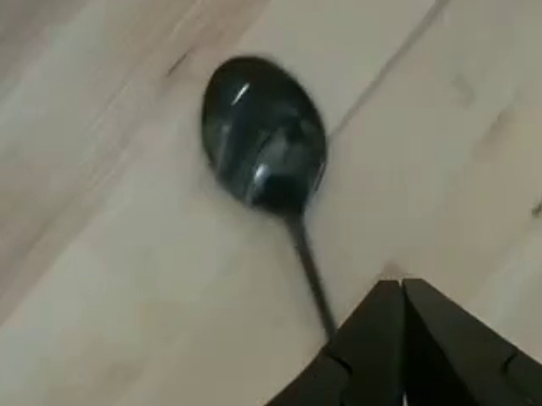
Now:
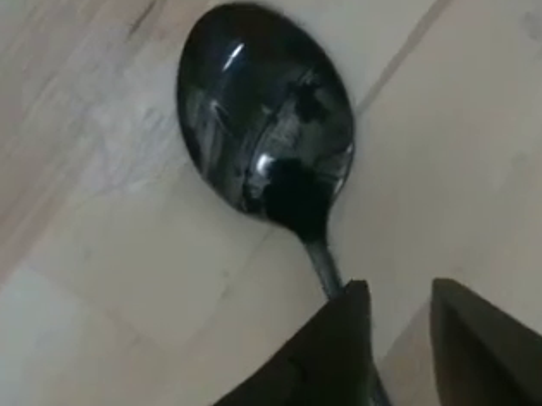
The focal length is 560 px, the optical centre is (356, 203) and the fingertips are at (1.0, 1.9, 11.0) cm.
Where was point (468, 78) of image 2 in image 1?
[412, 117]
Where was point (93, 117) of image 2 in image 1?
[136, 135]
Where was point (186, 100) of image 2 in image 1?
[206, 124]
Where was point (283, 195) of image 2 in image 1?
[273, 194]
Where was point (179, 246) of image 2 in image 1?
[195, 229]
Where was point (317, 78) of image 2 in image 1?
[301, 112]
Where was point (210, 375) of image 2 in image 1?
[214, 326]
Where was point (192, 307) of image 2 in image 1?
[202, 274]
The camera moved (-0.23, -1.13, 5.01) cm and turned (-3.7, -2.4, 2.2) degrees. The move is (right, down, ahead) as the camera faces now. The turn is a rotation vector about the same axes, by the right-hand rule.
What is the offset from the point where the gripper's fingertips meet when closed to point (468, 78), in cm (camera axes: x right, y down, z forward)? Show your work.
In image 1: (412, 117)
Lens distortion: small
Corrected for the turn = (412, 117) rotated by (3.7, 2.4, -2.2) degrees = (433, 76)
Disparity in x = 433 − 468 = -35 px
Pixels from centre = 433 − 356 = 77 px
Depth = (focal length × move right − pixels from centre × move ahead) / disparity = (560 × (-0.23) − 77 × 5.01) / (-35) = (-128.8 − 385.77) / (-35) = -514.57 / (-35) = 14.7 cm
Right of the camera = (x − centre x) × depth / focal length = (468 − 356) × 14.7 / 560 = 2.9 cm
Down from the camera = (y − centre y) × depth / focal length = (78 − 203) × 14.7 / 560 = -3.3 cm
Offset = (right, down, depth) − fingertips = (2.9, -3.3, 14.7) − (1.0, 1.9, 11.0) = (1.9, -5.2, 3.7) cm
Between the fingers? no
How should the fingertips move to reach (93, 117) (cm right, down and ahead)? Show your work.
In image 1: (136, 135)
Lens distortion: small
Corrected for the turn = (136, 135) rotated by (3.7, 2.4, -2.2) degrees = (158, 107)
Disparity in x = 158 − 93 = 65 px
Pixels from centre = 158 − 356 = -198 px
Depth = (focal length × move right − pixels from centre × move ahead) / disparity = (560 × (-0.23) − (-198) × 5.01) / 65 = (-128.8 − (-991.98)) / 65 = 863.18 / 65 = 13.3 cm
Right of the camera = (x − centre x) × depth / focal length = (93 − 356) × 13.3 / 560 = -6.2 cm
Down from the camera = (y − centre y) × depth / focal length = (117 − 203) × 13.3 / 560 = -2.0 cm
Offset = (right, down, depth) − fingertips = (-6.2, -2.0, 13.3) − (1.0, 1.9, 11.0) = (-7.2, -3.9, 2.3) cm
Between the fingers? no
